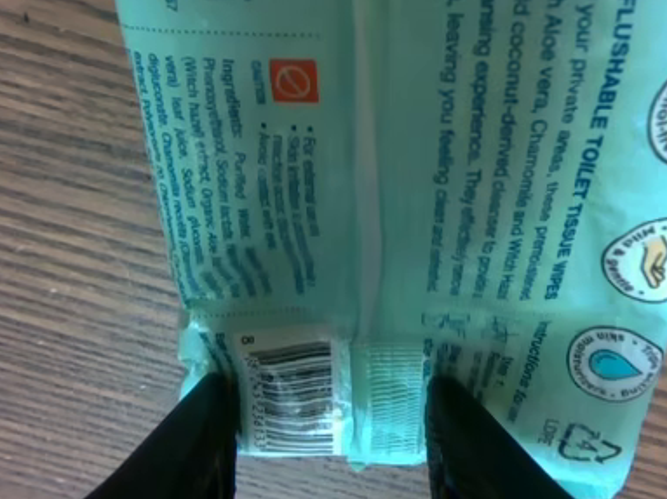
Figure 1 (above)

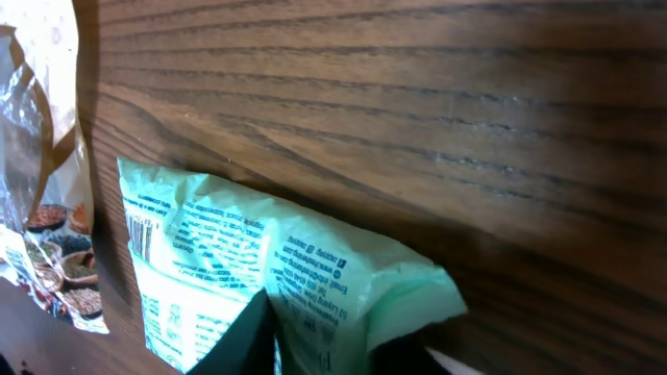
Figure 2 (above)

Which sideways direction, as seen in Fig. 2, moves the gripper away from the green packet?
right
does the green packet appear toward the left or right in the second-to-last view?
right
